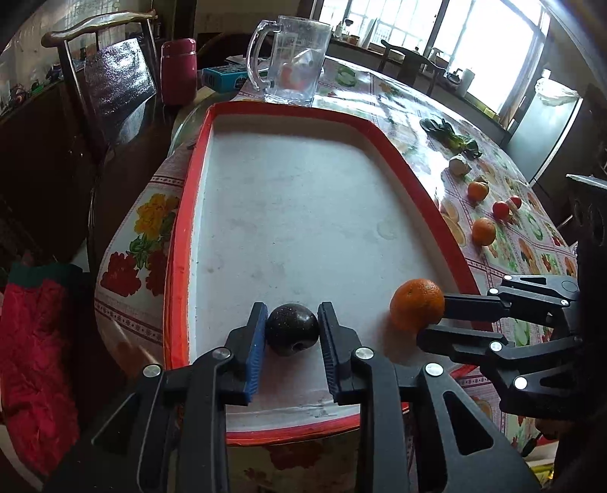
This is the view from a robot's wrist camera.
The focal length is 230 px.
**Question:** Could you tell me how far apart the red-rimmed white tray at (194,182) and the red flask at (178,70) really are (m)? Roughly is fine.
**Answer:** 0.32 meters

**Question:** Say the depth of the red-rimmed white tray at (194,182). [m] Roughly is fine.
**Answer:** 0.15 meters

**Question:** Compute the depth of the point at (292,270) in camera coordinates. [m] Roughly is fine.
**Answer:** 0.15 meters

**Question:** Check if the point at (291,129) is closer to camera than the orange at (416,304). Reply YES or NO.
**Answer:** NO

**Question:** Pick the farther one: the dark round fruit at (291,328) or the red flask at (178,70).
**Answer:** the red flask

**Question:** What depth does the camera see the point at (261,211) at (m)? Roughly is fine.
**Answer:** 0.18 meters

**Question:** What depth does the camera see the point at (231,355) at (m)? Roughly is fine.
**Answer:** 0.08 meters

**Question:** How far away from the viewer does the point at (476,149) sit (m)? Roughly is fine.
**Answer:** 0.39 meters

